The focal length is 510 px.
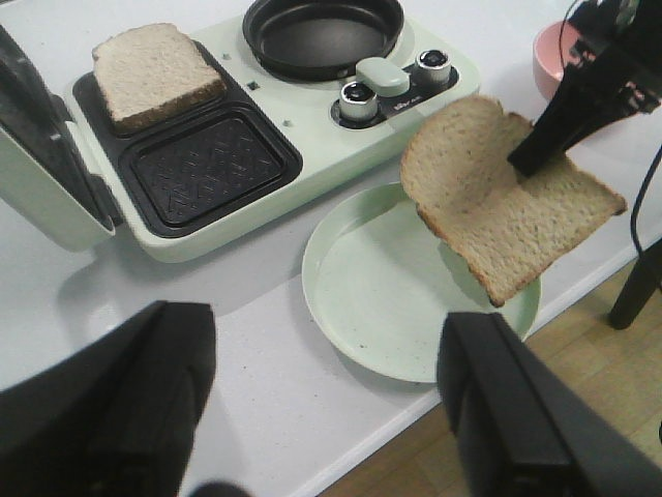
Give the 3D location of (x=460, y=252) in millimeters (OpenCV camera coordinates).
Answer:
(93, 19, 368)

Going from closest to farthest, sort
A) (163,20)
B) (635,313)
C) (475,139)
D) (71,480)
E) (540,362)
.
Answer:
1. (71,480)
2. (540,362)
3. (475,139)
4. (163,20)
5. (635,313)

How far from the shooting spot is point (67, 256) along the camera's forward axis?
45.6 centimetres

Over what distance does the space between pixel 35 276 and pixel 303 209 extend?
240 mm

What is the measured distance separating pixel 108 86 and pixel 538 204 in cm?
39.9

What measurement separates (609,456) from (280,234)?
0.40 m

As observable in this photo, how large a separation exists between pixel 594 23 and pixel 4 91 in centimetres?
37.5

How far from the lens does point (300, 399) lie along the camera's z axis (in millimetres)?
367

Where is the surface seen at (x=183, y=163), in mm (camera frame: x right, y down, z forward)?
(-129, -54, 441)

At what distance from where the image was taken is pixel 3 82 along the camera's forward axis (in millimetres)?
354

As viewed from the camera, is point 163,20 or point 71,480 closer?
point 71,480

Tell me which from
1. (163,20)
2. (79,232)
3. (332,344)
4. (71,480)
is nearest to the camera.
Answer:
(71,480)

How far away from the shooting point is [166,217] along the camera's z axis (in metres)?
0.40

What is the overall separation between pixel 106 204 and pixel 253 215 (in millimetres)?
110

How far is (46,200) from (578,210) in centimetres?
33.0

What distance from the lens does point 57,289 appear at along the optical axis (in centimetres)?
43.6

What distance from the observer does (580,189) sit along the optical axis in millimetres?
335

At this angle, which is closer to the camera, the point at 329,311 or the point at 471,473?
the point at 471,473

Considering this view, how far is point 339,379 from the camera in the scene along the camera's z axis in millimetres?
373

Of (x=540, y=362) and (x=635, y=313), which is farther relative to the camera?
(x=635, y=313)

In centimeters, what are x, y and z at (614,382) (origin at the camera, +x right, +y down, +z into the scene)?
(62.0, 34.4, 112.0)

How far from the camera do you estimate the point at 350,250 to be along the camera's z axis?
0.43 m

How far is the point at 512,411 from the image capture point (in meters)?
0.08
